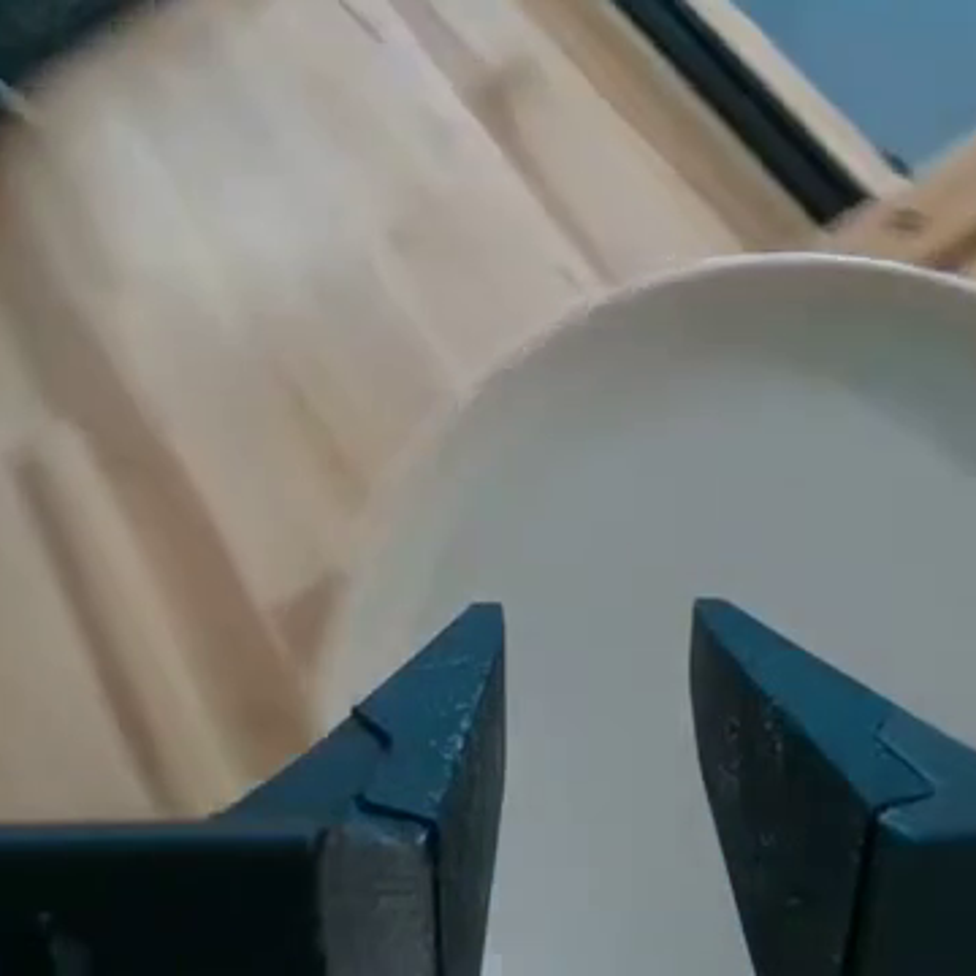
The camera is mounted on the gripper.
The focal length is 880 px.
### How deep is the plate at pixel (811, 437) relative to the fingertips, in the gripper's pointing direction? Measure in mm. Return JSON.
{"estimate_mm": 93}

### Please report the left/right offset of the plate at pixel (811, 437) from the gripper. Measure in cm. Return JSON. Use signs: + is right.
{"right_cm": 5.5}

